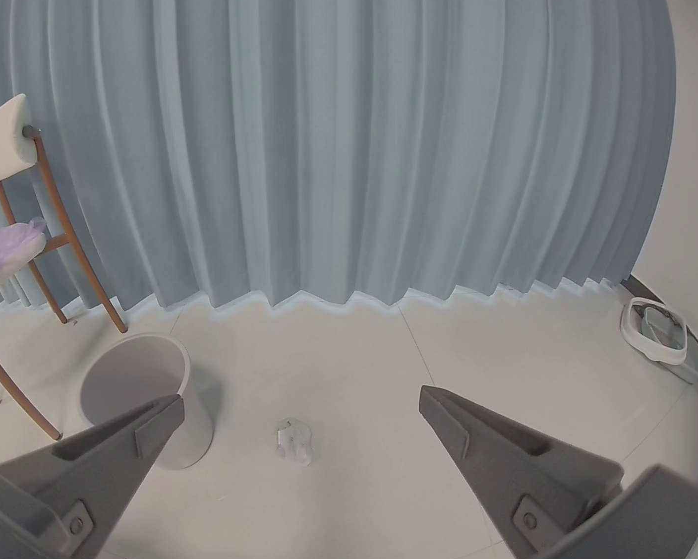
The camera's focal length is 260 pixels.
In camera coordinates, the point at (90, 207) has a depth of 0.51 m.
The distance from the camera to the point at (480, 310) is 0.89 m.
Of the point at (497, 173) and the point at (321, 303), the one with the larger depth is the point at (321, 303).
